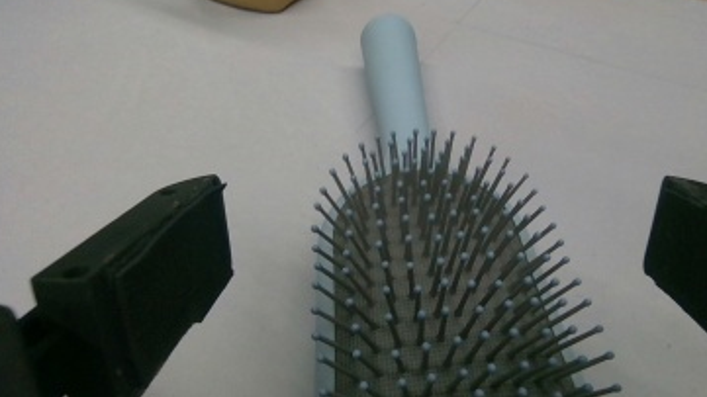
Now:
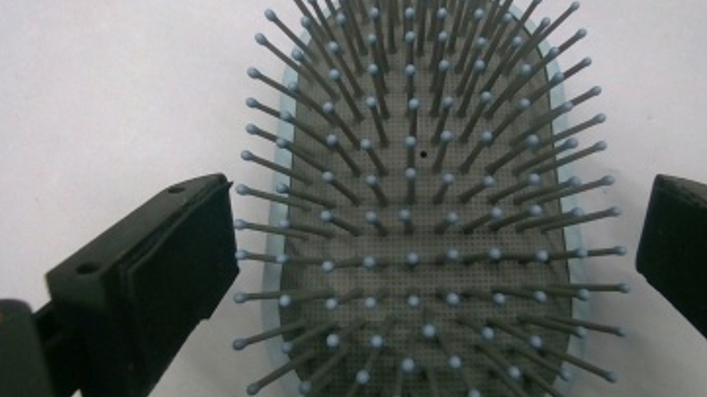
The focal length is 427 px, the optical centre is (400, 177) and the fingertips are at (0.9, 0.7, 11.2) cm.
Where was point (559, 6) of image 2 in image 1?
[516, 176]
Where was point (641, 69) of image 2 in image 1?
[580, 219]
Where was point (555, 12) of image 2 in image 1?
[515, 179]
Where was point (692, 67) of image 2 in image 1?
[614, 218]
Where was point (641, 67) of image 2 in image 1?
[580, 218]
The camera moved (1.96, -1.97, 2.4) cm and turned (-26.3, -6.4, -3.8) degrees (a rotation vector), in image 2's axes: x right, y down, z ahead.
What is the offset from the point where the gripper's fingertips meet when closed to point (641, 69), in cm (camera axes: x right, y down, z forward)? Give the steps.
Same point in image 1: (580, 219)
Lens distortion: small
Corrected for the turn = (580, 219) rotated by (26.3, 6.4, 3.8) degrees = (656, 28)
Shift in y = 28 - 69 = -41 px
Pixels from centre = 28 - 177 = -149 px
Depth = (focal length * move down - pixels from centre * move ahead) / shift = (427 * (-1.97) - (-149) * 2.4) / (-41) = (-841.19 - (-357.6)) / (-41) = -483.59 / (-41) = 11.8 cm
Right of the camera = (x - centre x) * depth / focal length = (641 - 400) * 11.8 / 427 = 6.7 cm
Down from the camera = (y - centre y) * depth / focal length = (69 - 177) * 11.8 / 427 = -3.0 cm
From the fingertips = (right, down, depth) - fingertips = (6.7, -3.0, 11.8) - (0.9, 0.7, 11.2) = (5.8, -3.7, 0.6) cm
If I closed now, would that point be between the fingertips? no
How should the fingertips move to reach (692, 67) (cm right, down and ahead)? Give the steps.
Same point in image 1: (614, 218)
Lens distortion: small
Corrected for the turn = (614, 218) rotated by (26.3, 6.4, 3.8) degrees = (696, 29)
Shift in y = 29 - 67 = -38 px
Pixels from centre = 29 - 177 = -148 px
Depth = (focal length * move down - pixels from centre * move ahead) / shift = (427 * (-1.97) - (-148) * 2.4) / (-38) = (-841.19 - (-355.2)) / (-38) = -485.99 / (-38) = 12.8 cm
Right of the camera = (x - centre x) * depth / focal length = (692 - 400) * 12.8 / 427 = 8.8 cm
Down from the camera = (y - centre y) * depth / focal length = (67 - 177) * 12.8 / 427 = -3.3 cm
From the fingertips = (right, down, depth) - fingertips = (8.8, -3.3, 12.8) - (0.9, 0.7, 11.2) = (7.9, -4.0, 1.6) cm
If I closed now, would that point be between the fingertips? no
